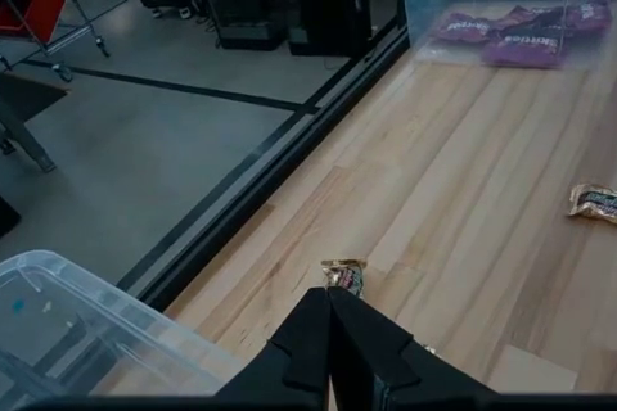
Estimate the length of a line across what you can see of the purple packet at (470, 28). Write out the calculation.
Physical span ~ 5.8 cm
Edges: (439, 25), (490, 31)
Apparent span = sqrt((490 - 439)**2 + (31 - 25)**2) = 51 px
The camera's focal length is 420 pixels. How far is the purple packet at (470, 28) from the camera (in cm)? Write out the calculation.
Distance = focal length * physical span / apparent span = 420 * 5.8 / 51 = 47.8 cm
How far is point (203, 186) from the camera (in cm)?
192.5
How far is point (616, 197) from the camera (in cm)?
31.7
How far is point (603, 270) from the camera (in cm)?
29.3
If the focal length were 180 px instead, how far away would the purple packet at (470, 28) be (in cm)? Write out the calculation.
Distance = focal length * physical span / apparent span = 180 * 5.8 / 51 = 20.5 cm
